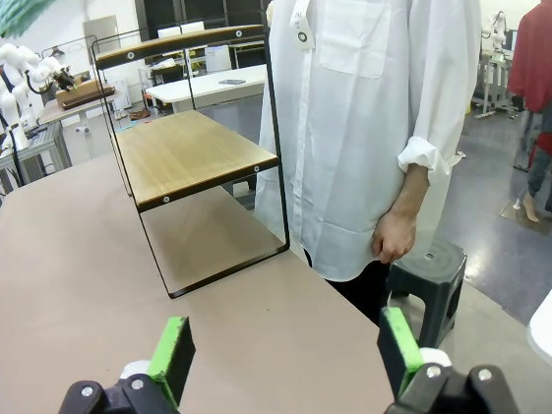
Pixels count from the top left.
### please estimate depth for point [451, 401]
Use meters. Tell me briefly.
Maybe 0.083 m.

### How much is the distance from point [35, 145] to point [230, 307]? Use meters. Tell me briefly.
Estimated: 2.181 m.

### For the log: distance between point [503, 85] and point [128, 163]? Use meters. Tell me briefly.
~4.651 m

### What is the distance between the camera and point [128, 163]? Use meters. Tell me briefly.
Approximately 0.538 m.

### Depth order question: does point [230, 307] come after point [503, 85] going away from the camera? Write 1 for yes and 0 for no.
0

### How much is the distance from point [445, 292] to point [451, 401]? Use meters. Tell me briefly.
They're about 1.122 m apart.

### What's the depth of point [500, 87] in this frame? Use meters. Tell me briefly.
The camera is 3.703 m from point [500, 87].

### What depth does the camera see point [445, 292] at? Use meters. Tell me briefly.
I'd say 1.056 m.

